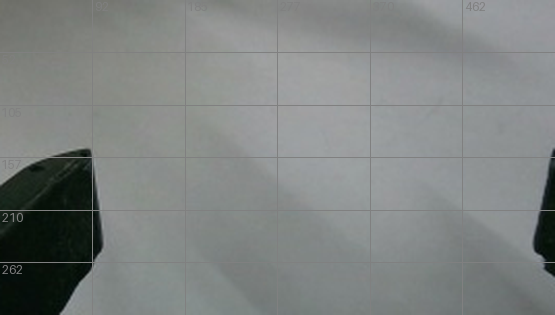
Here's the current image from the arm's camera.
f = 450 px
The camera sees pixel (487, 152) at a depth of 5 in.
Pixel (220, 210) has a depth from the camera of 5 in.
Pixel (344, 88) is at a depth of 5 in.
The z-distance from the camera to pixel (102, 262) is 5 in.
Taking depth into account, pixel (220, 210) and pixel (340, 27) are 3 in apart.
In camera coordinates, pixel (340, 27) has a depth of 6 in.
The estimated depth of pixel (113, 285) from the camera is 5 in.
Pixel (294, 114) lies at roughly 5 in from the camera.
